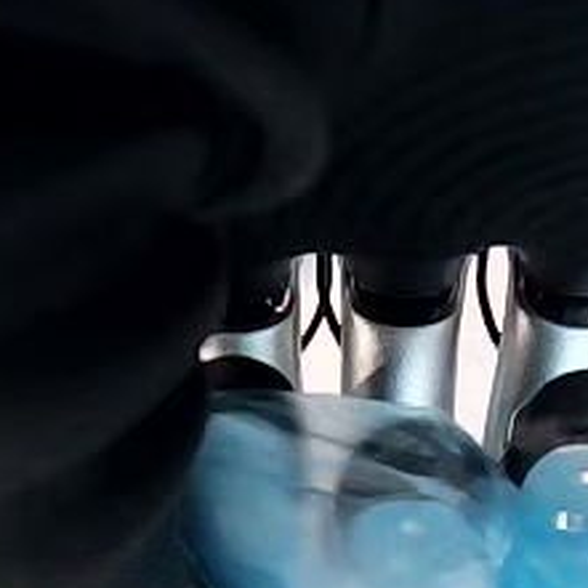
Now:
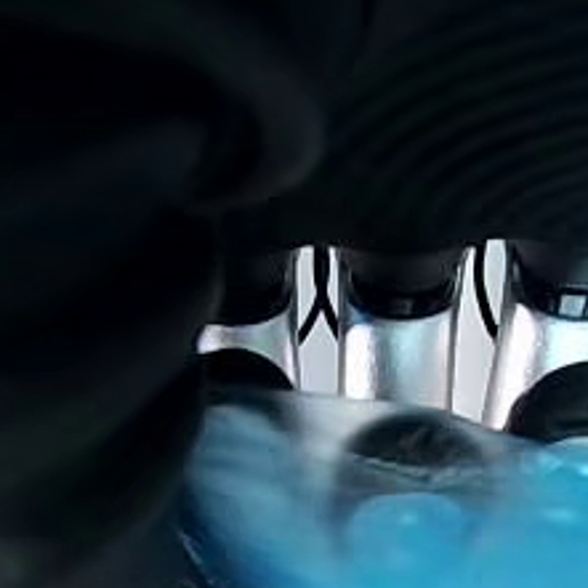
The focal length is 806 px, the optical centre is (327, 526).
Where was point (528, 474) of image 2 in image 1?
moved
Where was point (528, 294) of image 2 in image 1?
on the gripper
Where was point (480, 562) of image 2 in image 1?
moved
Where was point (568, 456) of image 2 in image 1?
moved
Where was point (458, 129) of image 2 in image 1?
on the gripper
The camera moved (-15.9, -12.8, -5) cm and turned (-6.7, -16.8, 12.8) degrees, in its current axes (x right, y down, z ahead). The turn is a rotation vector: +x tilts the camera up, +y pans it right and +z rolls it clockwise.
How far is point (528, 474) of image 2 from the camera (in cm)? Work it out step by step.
Match in image 1: it moved, so can't triangulate
Depth by eye ≈ 9.2 cm
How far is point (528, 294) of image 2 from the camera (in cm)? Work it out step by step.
Match in image 1: it moves with the camera, so can't triangulate
Depth by eye ≈ 10.4 cm
